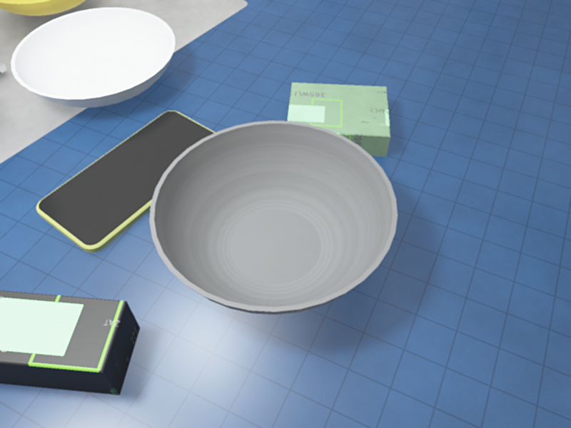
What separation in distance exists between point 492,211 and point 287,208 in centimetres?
16.4

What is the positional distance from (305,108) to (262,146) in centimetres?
7.3

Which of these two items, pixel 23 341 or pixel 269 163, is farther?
pixel 269 163

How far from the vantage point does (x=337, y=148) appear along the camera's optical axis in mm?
383

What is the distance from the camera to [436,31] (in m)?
0.568

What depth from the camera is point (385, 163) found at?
1.431 feet

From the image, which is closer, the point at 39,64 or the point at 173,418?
the point at 173,418

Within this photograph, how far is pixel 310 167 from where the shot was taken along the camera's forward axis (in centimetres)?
39.8

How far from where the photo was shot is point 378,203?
0.355 m

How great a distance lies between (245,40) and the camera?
558 millimetres

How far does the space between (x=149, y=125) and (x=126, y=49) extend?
132mm

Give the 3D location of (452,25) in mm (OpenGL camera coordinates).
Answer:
(192, 216, -575)

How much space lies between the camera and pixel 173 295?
13.99 inches

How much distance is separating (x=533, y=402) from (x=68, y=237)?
0.342 metres

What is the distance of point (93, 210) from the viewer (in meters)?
0.394

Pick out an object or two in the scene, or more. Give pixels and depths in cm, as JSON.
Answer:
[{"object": "phone", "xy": [119, 182], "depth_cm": 41.3}, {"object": "box", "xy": [345, 113], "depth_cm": 44.1}]

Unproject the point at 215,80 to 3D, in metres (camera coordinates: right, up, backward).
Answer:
(-0.072, 0.137, -0.513)

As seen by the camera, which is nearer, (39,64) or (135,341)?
(135,341)
